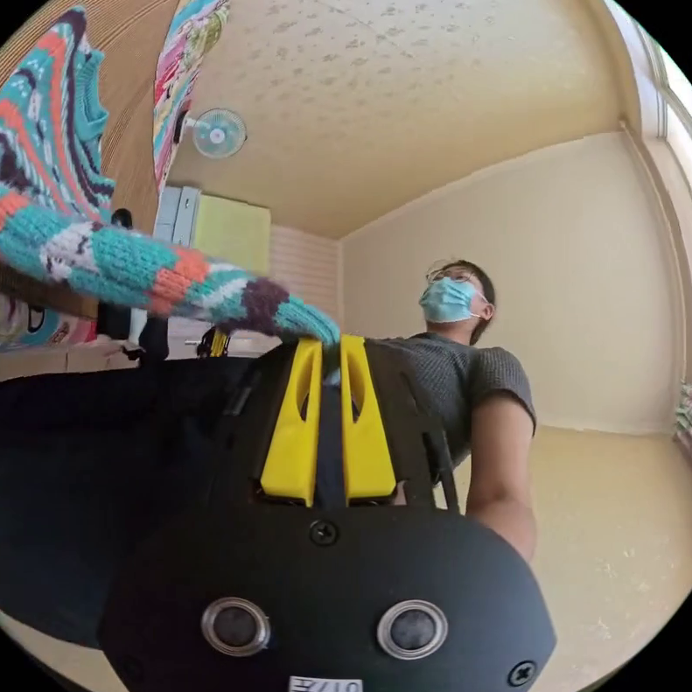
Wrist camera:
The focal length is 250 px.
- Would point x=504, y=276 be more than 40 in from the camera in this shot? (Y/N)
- Y
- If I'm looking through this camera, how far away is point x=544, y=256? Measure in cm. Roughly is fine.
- The camera is 140 cm from point x=544, y=256.
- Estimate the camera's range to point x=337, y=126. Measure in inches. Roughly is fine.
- 48 in.
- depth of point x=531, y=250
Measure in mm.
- 1478 mm or so.
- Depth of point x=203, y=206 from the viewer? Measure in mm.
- It's 1912 mm away.
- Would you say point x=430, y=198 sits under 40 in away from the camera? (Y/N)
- N
